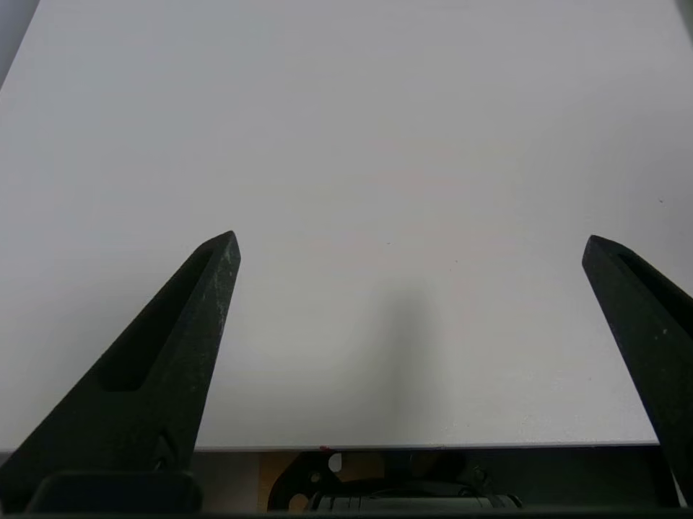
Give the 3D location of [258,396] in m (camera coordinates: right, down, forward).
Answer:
(-0.036, 0.058, 0.198)

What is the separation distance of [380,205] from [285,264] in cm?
5.6

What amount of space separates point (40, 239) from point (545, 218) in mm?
252

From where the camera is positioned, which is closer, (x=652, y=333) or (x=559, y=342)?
(x=652, y=333)

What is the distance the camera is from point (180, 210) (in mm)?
242

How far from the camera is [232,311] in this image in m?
0.22

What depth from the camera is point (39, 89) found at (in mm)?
288

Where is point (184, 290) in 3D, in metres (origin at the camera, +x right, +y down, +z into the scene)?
(-0.034, 0.006, 0.100)

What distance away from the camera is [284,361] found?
0.20 meters

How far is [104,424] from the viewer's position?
0.07 m

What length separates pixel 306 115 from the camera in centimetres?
26.3

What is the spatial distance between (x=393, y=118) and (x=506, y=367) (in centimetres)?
14.6

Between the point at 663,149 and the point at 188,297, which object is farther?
the point at 663,149

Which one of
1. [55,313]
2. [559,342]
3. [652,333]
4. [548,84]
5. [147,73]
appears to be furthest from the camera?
[147,73]

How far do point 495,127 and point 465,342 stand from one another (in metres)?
0.12

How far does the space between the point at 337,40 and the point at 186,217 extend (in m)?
0.14

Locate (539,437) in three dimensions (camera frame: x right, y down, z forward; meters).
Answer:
(0.078, 0.072, 0.181)

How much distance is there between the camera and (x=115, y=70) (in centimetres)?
29.1

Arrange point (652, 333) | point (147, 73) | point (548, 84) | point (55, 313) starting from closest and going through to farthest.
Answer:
point (652, 333) → point (55, 313) → point (548, 84) → point (147, 73)

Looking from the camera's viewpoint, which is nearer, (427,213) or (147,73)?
(427,213)

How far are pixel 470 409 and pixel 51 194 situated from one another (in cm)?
23.6

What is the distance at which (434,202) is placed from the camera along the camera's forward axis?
232mm

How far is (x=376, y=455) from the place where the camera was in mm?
187
